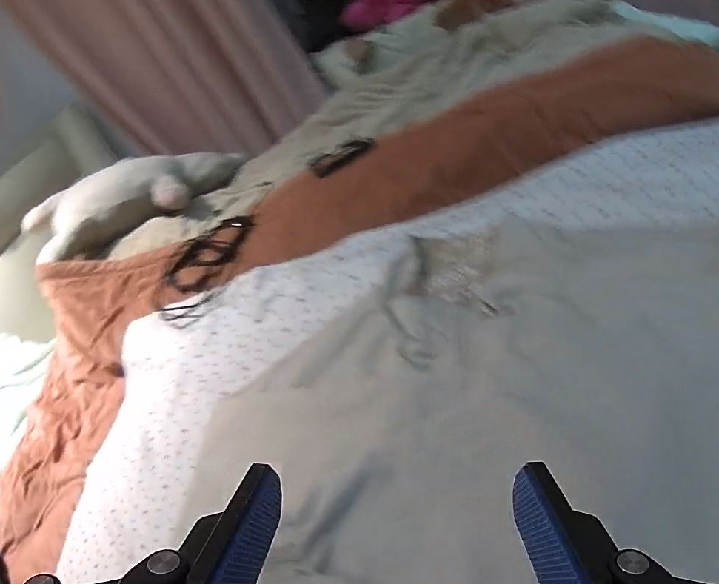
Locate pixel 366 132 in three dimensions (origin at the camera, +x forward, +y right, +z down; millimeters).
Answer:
(814, 9, -296)

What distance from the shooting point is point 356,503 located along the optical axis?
0.32 m

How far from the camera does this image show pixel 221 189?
1.15m

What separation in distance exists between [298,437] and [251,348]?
215 mm

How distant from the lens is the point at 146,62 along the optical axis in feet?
4.15

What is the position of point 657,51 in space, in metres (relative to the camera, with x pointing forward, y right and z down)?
(0.517, 0.433, -0.387)

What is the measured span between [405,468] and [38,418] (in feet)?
2.88

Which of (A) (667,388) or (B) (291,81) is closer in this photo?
(A) (667,388)

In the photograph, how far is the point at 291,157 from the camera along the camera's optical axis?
3.327ft

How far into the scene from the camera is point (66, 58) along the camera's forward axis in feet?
4.06

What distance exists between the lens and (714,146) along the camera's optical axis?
0.41m

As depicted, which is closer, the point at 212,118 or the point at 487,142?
the point at 487,142

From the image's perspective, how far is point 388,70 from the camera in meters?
1.03

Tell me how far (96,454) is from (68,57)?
140.2 cm

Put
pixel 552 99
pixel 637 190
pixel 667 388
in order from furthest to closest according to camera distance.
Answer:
pixel 552 99 → pixel 637 190 → pixel 667 388

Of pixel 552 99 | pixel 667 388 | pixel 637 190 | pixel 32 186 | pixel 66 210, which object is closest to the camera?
pixel 667 388

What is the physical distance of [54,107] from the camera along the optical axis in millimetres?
1373

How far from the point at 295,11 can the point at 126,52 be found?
2.704ft

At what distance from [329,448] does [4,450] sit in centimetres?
91.0

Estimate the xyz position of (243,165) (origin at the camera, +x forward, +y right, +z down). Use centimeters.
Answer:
(122.9, -32.4, -36.0)

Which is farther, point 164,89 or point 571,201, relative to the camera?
point 164,89

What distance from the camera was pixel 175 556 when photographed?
0.238 ft

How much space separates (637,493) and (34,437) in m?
1.01
